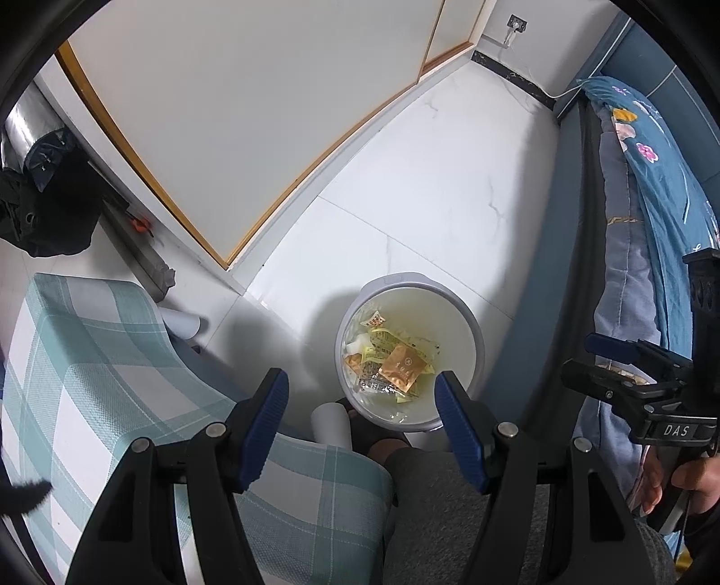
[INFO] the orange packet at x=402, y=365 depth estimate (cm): 47.3
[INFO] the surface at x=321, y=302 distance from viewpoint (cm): 57.1
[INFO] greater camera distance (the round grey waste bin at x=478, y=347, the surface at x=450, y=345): surface at x=450, y=345
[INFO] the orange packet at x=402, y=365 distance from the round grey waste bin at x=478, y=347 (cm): 15.4
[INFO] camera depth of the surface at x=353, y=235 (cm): 60.8
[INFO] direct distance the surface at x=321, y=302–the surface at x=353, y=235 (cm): 17.0
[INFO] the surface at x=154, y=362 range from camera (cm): 22.7
